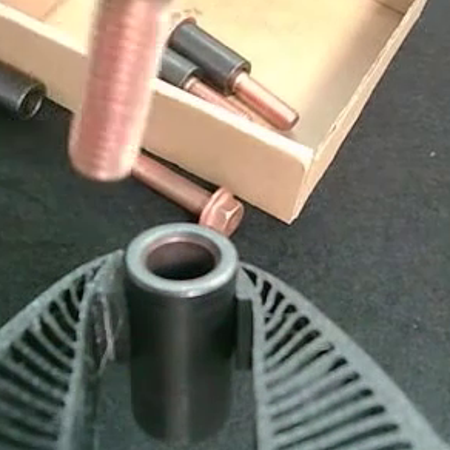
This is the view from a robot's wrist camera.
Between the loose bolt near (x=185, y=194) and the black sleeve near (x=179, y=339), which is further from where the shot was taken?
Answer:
Looks like the loose bolt.
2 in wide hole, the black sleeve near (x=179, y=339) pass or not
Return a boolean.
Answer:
true
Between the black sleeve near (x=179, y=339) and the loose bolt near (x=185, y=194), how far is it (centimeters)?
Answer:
Best guess: 14.8 cm.
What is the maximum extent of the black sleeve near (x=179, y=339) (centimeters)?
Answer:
4.1 cm end to end.
